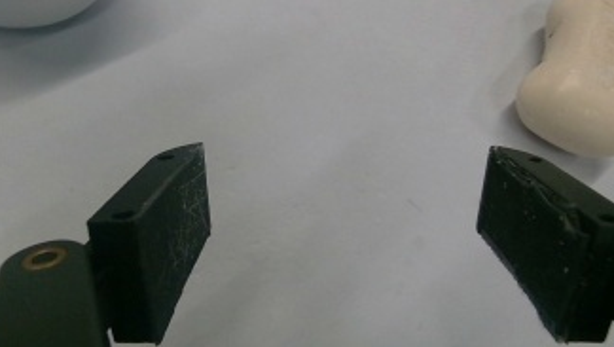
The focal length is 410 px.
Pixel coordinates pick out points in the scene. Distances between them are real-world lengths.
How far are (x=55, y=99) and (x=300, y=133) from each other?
10.1 cm

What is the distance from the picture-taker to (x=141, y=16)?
19.5 centimetres

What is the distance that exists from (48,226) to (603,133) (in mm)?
218

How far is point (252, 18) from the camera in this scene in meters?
0.203

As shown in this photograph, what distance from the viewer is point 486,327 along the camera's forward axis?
14.9cm

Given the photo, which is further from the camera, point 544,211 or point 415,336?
point 415,336

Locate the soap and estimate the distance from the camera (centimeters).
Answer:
(584,73), 17.0 centimeters

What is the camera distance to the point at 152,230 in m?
0.076

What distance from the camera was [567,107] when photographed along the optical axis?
16.8 cm

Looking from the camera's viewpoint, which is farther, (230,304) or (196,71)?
(196,71)

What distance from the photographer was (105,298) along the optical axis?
74 mm

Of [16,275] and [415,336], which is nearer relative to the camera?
[16,275]

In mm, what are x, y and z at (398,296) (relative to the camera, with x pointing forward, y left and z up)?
(150, -34, -46)

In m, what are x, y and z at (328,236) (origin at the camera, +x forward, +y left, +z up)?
(0.158, -0.009, -0.024)

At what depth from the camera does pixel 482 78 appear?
204 mm

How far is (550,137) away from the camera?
0.176 m

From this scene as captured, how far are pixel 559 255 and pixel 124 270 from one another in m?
0.081

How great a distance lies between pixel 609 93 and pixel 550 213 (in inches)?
4.86
